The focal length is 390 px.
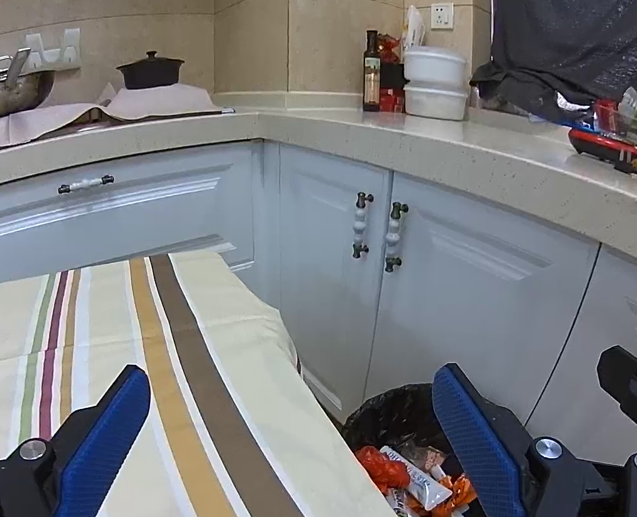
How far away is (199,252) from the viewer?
55.4cm

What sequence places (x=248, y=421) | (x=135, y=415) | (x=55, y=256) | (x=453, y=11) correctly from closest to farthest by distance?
1. (x=135, y=415)
2. (x=248, y=421)
3. (x=55, y=256)
4. (x=453, y=11)

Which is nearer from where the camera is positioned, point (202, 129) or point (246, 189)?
point (202, 129)

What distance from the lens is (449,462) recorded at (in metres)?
0.500

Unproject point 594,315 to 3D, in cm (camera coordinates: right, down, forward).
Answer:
(33.5, 6.6, 37.6)

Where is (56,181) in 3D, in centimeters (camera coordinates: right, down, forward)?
(-50.4, -15.4, 61.3)

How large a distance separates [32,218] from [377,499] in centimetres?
75.6

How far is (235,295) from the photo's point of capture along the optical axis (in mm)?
447

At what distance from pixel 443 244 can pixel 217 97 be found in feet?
3.413

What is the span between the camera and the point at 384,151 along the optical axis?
1.846 feet

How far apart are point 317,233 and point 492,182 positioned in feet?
1.403

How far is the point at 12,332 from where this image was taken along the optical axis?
334mm

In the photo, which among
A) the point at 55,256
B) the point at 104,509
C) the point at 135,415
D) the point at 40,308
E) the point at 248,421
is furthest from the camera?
the point at 55,256

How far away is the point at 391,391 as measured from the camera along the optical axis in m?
0.534

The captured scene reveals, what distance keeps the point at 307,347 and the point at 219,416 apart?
0.680 metres

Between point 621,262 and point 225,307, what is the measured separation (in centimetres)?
45.7

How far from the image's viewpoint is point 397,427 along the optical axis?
0.546 metres

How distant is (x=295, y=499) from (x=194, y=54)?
138.6cm

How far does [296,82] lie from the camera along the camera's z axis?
37.10 inches

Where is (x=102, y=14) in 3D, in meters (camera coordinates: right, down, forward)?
(-0.689, -0.812, 0.927)

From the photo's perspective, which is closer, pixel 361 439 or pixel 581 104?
pixel 361 439

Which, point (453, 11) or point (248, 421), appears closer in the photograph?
point (248, 421)

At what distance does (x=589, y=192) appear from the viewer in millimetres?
330
